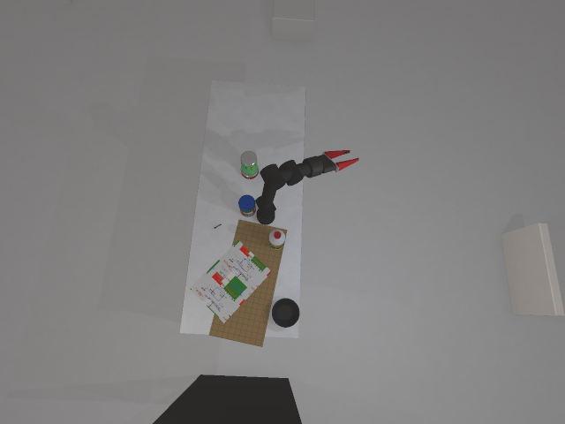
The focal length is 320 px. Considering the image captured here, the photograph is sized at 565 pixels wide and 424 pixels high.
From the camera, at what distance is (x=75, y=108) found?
94.11 inches

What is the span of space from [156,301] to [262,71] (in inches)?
73.01

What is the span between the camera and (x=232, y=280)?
1431mm

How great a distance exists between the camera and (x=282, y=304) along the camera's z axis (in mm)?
1404

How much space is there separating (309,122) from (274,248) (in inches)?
51.95

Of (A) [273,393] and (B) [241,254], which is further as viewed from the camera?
(A) [273,393]

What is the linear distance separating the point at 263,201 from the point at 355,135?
142.4cm

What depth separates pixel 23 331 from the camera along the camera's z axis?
1.953 metres

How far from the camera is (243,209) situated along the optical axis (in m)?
1.414

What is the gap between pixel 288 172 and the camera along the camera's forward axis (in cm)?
113.1

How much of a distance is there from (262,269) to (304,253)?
75.3 centimetres

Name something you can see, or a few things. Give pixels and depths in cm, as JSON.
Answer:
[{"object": "can", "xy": [249, 162], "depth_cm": 143.6}, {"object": "bowl", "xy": [285, 313], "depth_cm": 139.9}, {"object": "bottle", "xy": [276, 239], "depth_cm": 135.0}]

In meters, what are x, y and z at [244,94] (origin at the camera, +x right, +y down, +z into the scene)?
(-0.197, -0.619, 1.703)

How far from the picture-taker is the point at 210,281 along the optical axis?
1426 mm

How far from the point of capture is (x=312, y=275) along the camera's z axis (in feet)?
6.979

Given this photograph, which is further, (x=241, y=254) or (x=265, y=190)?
(x=241, y=254)

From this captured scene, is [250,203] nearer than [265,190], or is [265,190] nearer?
[265,190]

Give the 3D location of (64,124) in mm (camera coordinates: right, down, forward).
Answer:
(-1575, -629, 2348)
